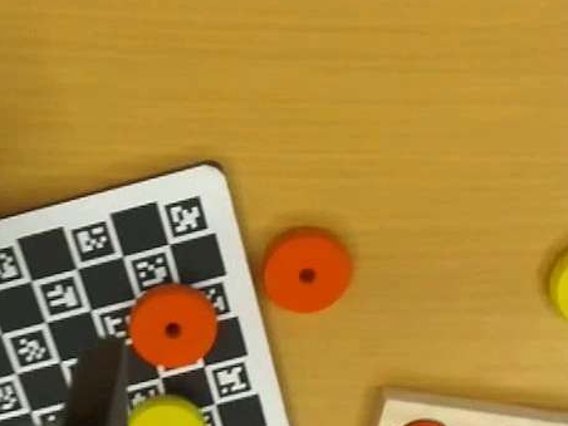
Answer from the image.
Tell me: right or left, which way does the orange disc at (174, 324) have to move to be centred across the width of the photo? Right
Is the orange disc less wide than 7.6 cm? Yes
